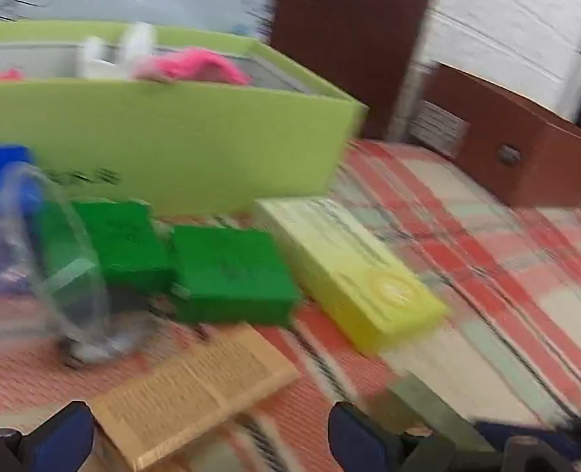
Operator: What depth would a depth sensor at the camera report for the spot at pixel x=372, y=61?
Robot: about 52.1 cm
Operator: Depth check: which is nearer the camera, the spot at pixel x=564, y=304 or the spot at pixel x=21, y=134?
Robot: the spot at pixel x=21, y=134
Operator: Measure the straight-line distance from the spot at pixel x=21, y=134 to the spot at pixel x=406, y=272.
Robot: about 23.4 cm
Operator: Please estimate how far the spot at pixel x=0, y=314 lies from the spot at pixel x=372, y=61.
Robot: about 46.2 cm
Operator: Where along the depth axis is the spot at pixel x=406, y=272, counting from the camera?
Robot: about 30.1 cm
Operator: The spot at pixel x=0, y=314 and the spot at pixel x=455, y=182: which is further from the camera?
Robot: the spot at pixel x=455, y=182
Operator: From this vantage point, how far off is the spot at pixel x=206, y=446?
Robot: about 17.4 cm
